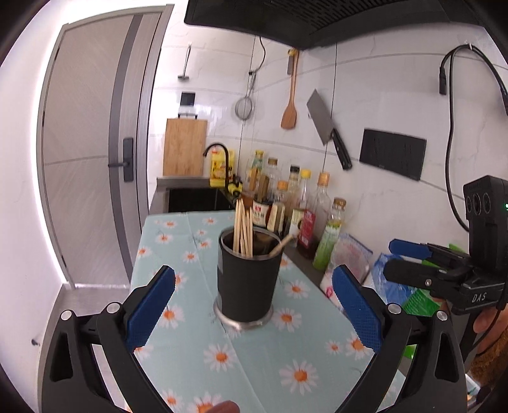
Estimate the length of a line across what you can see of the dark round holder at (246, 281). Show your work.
Actual size ≈ 9.8 cm
Opposite edges: (217, 276), (276, 280)
Size in the image = √((276 - 217)² + (280 - 276)²) = 59 px
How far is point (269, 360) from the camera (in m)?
0.26
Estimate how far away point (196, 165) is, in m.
1.17
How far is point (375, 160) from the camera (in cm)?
38.8
